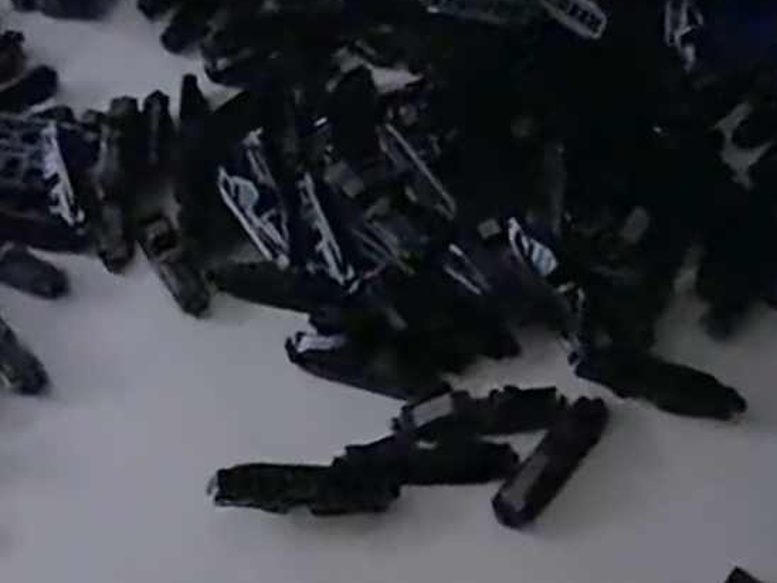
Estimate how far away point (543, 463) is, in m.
0.473
